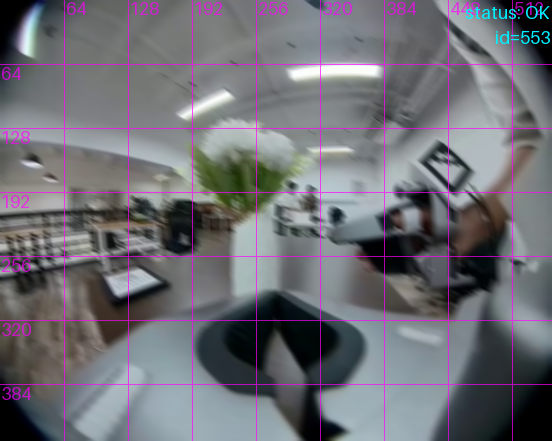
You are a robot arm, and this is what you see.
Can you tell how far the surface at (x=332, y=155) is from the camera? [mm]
4549 mm

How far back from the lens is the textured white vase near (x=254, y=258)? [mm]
171 mm

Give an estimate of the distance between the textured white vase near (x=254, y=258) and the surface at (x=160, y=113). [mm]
4417 mm

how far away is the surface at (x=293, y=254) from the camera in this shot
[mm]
654 mm

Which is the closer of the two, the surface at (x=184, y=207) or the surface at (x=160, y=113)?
the surface at (x=184, y=207)

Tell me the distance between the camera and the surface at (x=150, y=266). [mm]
377 mm

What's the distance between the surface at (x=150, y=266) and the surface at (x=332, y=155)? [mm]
5497 mm

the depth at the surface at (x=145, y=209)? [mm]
1759 mm

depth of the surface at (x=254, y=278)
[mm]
169 mm

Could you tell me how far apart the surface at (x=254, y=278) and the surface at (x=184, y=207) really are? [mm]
1948 mm

